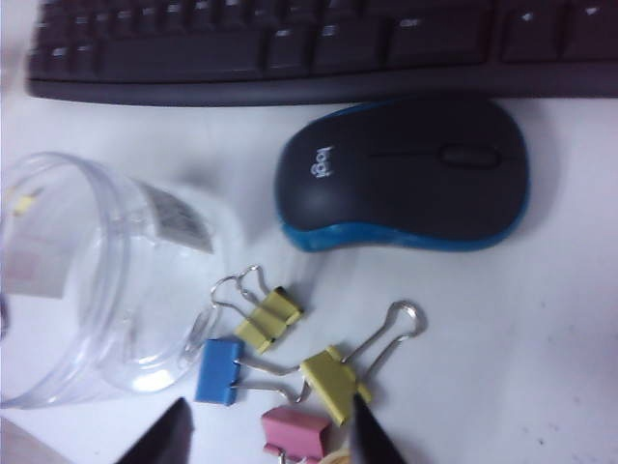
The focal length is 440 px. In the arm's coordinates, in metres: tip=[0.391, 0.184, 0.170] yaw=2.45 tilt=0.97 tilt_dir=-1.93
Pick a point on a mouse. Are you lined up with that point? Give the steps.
Mouse: pixel (419, 173)
Spot straight below the gripper: (385, 398)
Error right in the image ≈ 0.026 m
Error up in the image ≈ 0.071 m
Image right, in the arm's axes = (cos(yaw), sin(yaw)) = (cos(2.45), sin(2.45)) = (-0.770, 0.638)
Image up, in the arm's axes = (-sin(yaw), cos(yaw)) = (-0.638, -0.770)
Move = error right × image right + error up × image up = 0.026 × (-0.770, 0.638) + 0.071 × (-0.638, -0.770) = (-0.065, -0.038) m
New position = tip + move = (0.391, 0.184) + (-0.065, -0.038) = (0.326, 0.146) m
Distance to move = √((-0.065)² + (-0.038)²) = 0.075 m
Lined up (within 0.02 m)? 0.075 ≥ 0.02, so no
